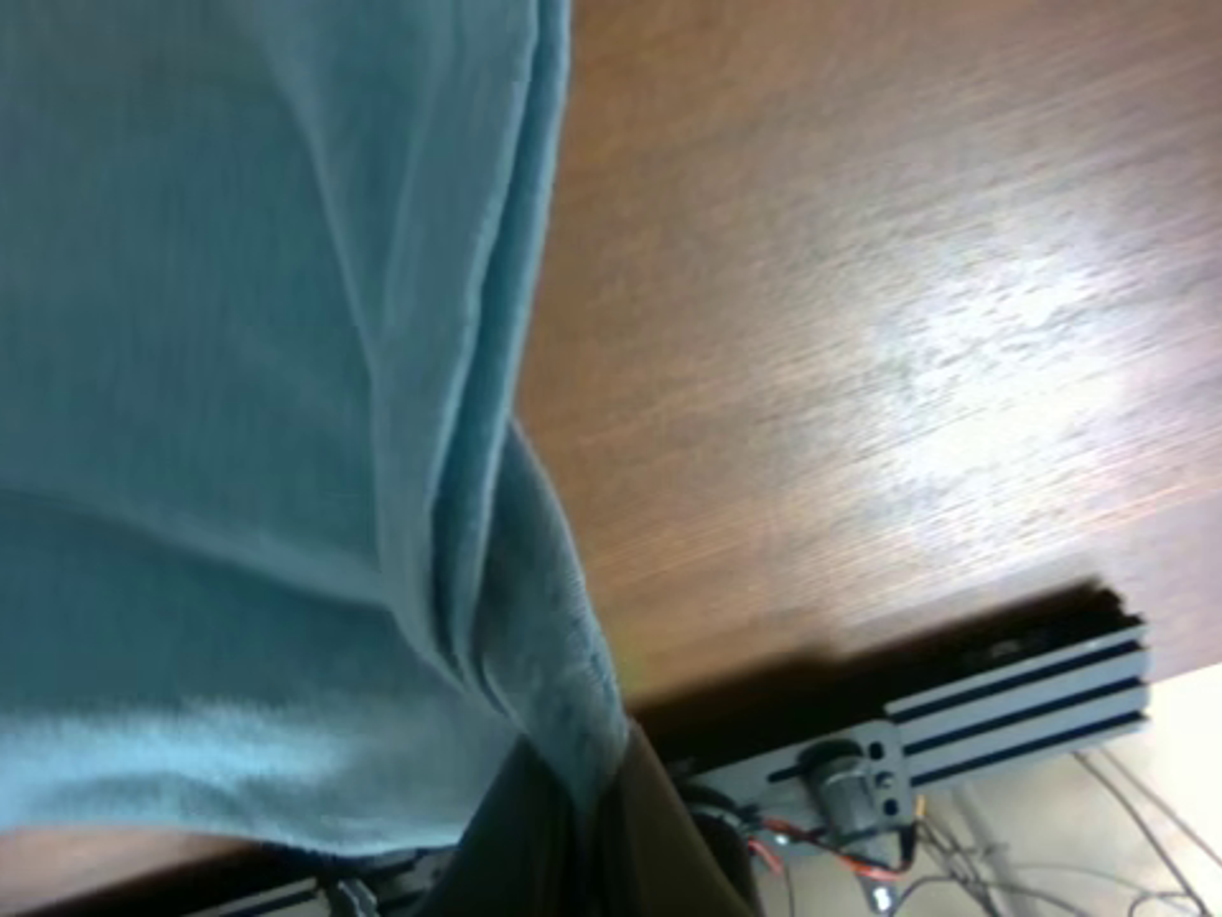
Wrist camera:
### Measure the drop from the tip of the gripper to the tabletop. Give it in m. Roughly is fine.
0.18

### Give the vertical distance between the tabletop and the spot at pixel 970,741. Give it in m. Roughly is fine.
0.02

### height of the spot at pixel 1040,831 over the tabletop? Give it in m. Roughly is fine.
0.00

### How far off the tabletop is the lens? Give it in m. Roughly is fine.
0.24

